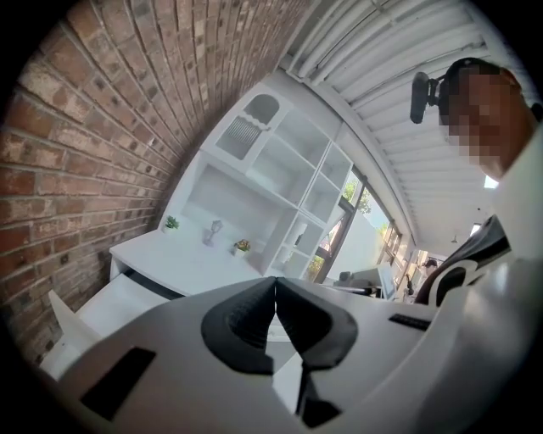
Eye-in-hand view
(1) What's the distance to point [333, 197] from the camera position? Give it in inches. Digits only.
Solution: 39.3
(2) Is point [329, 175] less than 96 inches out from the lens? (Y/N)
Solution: Y
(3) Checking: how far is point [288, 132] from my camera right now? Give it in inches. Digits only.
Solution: 40.1
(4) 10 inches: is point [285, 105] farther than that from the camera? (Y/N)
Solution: Y
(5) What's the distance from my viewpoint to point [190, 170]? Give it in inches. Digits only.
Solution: 24.8
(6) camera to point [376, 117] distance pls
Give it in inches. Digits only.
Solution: 46.6
